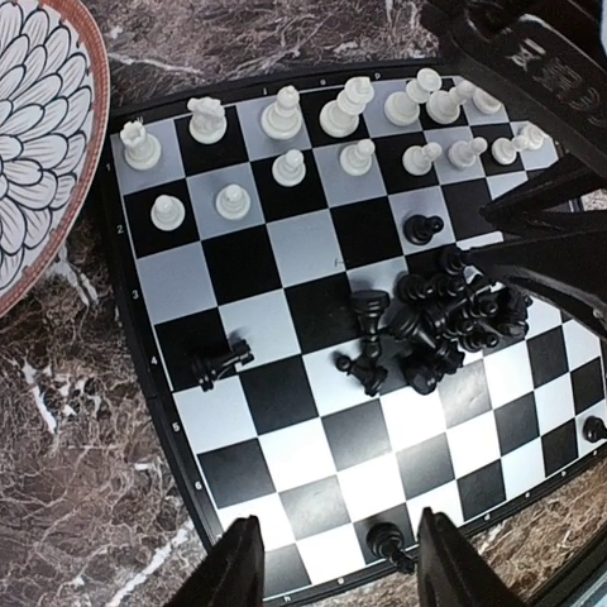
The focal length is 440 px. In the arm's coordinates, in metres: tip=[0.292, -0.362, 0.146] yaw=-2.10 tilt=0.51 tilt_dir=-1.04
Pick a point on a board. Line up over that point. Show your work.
Board: at (288, 445)
Going straight down, the gripper lands at: (276, 423)
Error right in the image ≈ 0.006 m
Error up in the image ≈ -0.012 m
Image right, in the arm's axes = (cos(yaw), sin(yaw)) = (cos(-2.10), sin(-2.10)) = (-0.505, -0.863)
Image up, in the arm's axes = (-sin(yaw), cos(yaw)) = (0.863, -0.505)
Move = error right · image right + error up · image up = 0.006 · (-0.505, -0.863) + (-0.012) · (0.863, -0.505) = (-0.013, 0.001) m
Target = tip + move = (0.292, -0.362) + (-0.013, 0.001) = (0.279, -0.361) m
Distance to move = √((-0.013)² + 0.001²) = 0.013 m
Lined up already (within 0.02 m)? 0.013 < 0.02, so yes
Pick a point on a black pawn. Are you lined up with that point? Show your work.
Black pawn: at (421, 228)
Going straight down, the gripper lands at: (276, 423)
Error right in the image ≈ 0.071 m
Error up in the image ≈ 0.093 m
Image right, in the arm's axes = (cos(yaw), sin(yaw)) = (cos(-2.10), sin(-2.10)) = (-0.505, -0.863)
Image up, in the arm's axes = (-sin(yaw), cos(yaw)) = (0.863, -0.505)
Move = error right · image right + error up · image up = 0.071 · (-0.505, -0.863) + 0.093 · (0.863, -0.505) = (0.044, -0.108) m
Target = tip + move = (0.292, -0.362) + (0.044, -0.108) = (0.336, -0.470) m
Distance to move = √(0.044² + (-0.108)²) = 0.117 m
Lined up (within 0.02 m)? 0.117 ≥ 0.02, so no
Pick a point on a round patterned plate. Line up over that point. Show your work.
Round patterned plate: at (22, 66)
Going straight down, the gripper lands at: (276, 423)
Error right in the image ≈ -0.147 m
Error up in the image ≈ 0.191 m
Image right, in the arm's axes = (cos(yaw), sin(yaw)) = (cos(-2.10), sin(-2.10)) = (-0.505, -0.863)
Image up, in the arm's axes = (-sin(yaw), cos(yaw)) = (0.863, -0.505)
Move = error right · image right + error up · image up = -0.147 · (-0.505, -0.863) + 0.191 · (0.863, -0.505) = (0.239, 0.030) m
Target = tip + move = (0.292, -0.362) + (0.239, 0.030) = (0.531, -0.332) m
Distance to move = √(0.239² + 0.030²) = 0.241 m
Lined up already (within 0.02 m)? 0.241 ≥ 0.02, so no
